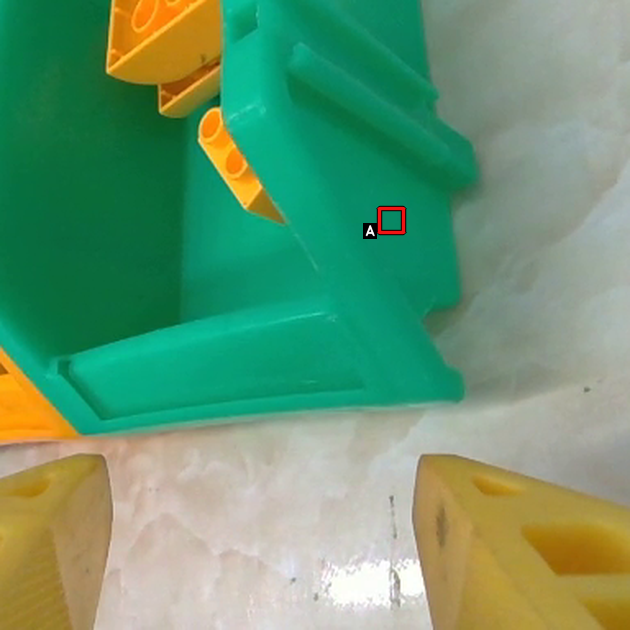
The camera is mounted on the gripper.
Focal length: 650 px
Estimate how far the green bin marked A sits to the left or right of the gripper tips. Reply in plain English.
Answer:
It's 2.5 centimeters to the right.
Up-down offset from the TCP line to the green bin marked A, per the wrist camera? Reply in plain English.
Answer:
A correction of 2.2 centimeters up.
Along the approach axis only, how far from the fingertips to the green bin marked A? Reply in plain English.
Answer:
Approx. 4.6 centimeters.
